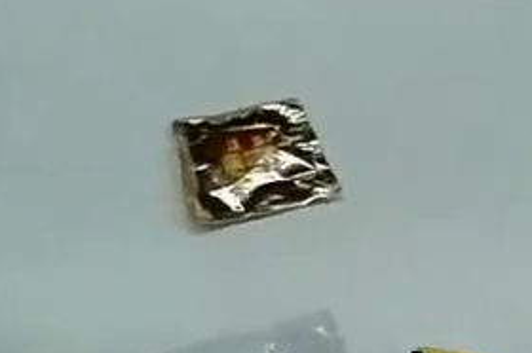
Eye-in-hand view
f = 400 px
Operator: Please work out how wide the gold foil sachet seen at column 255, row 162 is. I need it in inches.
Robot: 2.5
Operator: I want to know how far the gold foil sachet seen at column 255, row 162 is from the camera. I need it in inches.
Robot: 6.9
